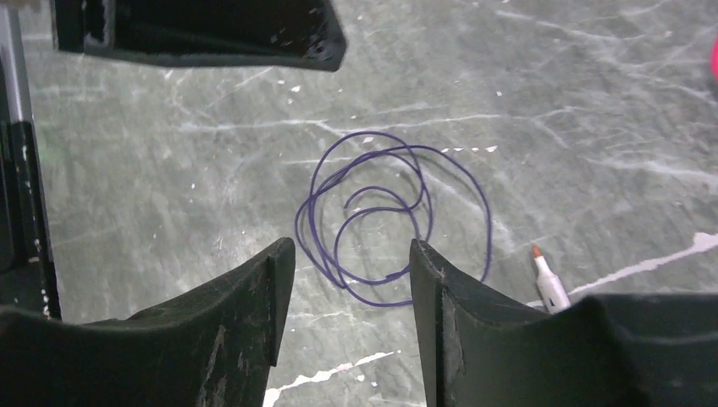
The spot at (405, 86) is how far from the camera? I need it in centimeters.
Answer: 25.8 cm
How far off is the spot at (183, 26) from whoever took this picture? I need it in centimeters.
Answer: 9.9 cm
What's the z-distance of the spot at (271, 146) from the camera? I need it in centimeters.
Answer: 26.3 cm
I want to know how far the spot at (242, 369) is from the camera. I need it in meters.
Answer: 0.087 m
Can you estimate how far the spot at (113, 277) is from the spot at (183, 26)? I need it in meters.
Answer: 0.230 m
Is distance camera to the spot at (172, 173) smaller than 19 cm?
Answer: nope
